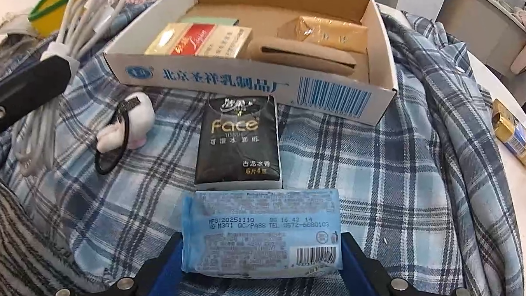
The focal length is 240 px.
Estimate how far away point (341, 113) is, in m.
0.165
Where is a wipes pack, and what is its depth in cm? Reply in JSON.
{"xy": [235, 233], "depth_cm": 10.1}
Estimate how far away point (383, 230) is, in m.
0.131
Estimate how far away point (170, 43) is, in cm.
17.3
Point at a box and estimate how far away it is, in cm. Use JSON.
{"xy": [263, 3], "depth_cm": 25.3}
